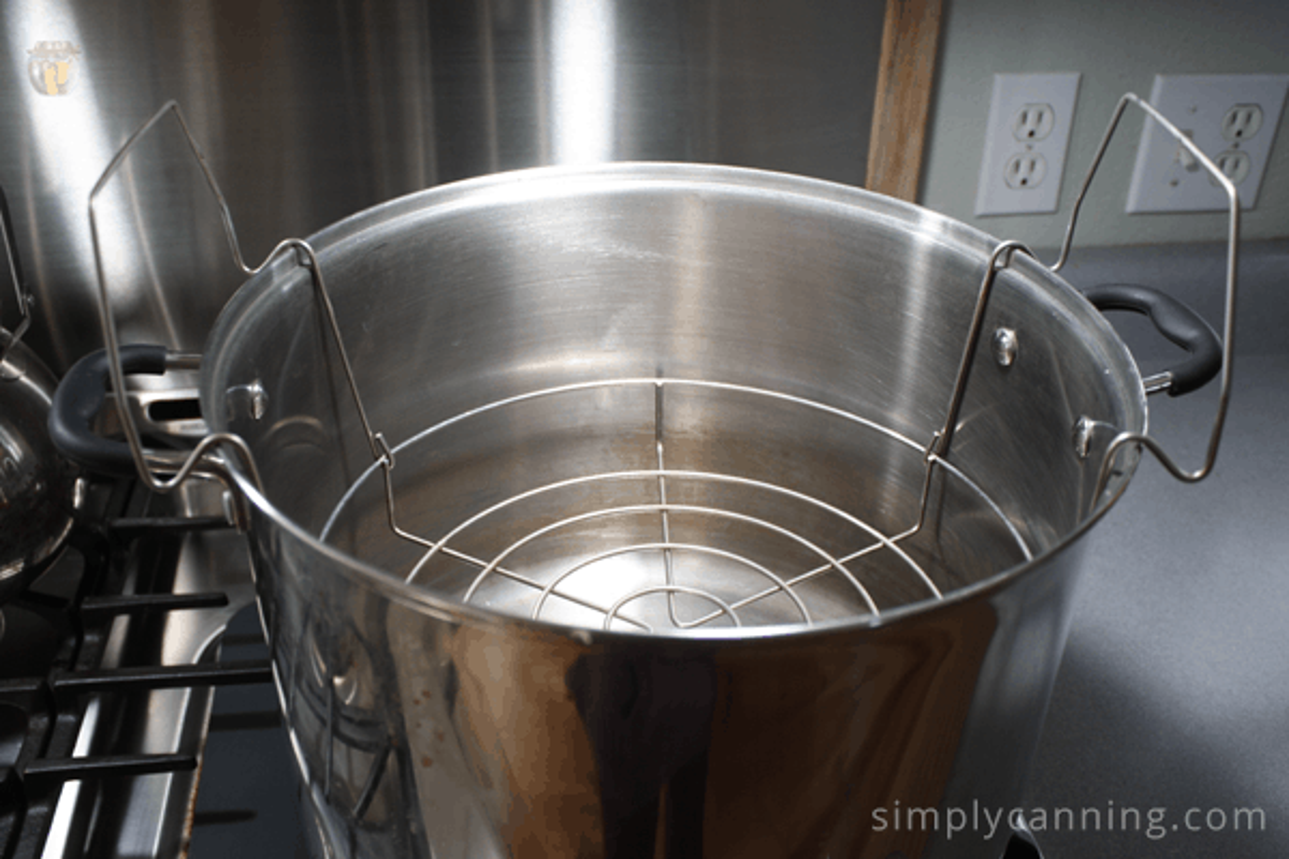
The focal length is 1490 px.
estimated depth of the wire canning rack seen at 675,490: 557 millimeters.
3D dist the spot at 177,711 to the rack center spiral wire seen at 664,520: 182 millimeters.
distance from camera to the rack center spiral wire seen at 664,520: 548 millimeters.
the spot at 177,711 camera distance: 500 millimeters.
